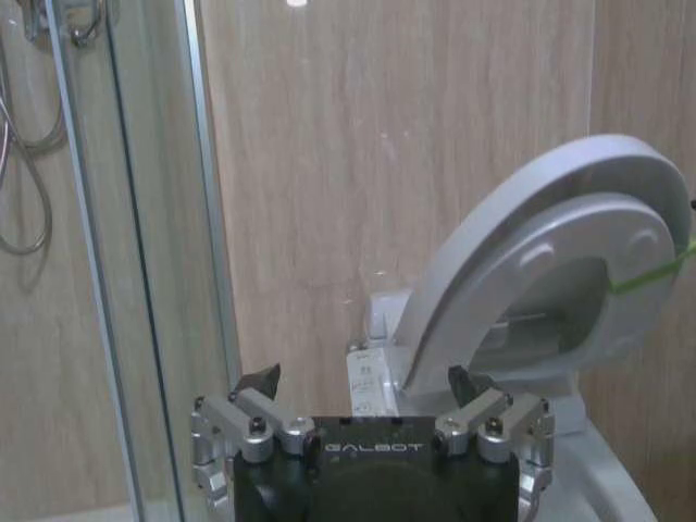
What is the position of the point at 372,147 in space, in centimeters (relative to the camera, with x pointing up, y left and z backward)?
(24.3, -6.3, -99.5)

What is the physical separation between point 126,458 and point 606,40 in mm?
1331

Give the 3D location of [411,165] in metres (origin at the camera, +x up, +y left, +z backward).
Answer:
(0.208, -0.177, -1.012)

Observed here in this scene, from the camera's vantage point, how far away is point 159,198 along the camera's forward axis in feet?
2.68

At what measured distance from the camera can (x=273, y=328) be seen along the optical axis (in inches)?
40.90

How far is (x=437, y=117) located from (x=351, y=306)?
47.4 cm

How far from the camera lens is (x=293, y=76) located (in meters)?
0.95

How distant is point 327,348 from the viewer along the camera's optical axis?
1.06 metres

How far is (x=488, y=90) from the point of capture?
994mm

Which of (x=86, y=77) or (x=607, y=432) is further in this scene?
(x=607, y=432)

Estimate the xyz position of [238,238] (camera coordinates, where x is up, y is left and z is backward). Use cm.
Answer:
(5.0, 31.6, -100.3)

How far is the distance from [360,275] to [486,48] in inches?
23.32

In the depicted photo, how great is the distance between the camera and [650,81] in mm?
832

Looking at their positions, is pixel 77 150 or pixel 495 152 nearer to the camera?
pixel 77 150

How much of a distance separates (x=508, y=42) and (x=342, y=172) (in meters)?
0.54

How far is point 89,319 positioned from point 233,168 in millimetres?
512

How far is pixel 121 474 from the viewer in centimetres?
104.0

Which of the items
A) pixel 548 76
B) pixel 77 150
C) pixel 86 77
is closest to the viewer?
pixel 77 150

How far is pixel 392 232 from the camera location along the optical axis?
103.8cm

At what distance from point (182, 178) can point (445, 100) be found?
0.73 m

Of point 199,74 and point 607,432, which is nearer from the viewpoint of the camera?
point 199,74

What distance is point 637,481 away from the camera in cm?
95.8

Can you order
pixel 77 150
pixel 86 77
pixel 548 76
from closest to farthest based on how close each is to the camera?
pixel 77 150
pixel 86 77
pixel 548 76
